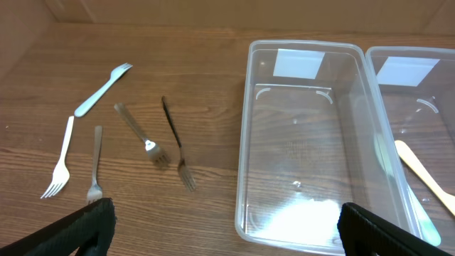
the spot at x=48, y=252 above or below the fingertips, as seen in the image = below
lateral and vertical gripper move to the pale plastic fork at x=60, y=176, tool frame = 275 mm to the left, 164 mm down
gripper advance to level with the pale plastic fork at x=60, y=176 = 231 mm
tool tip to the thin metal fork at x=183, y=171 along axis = 237 mm
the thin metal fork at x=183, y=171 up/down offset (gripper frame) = 157 mm down
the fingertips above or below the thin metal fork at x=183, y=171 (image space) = below
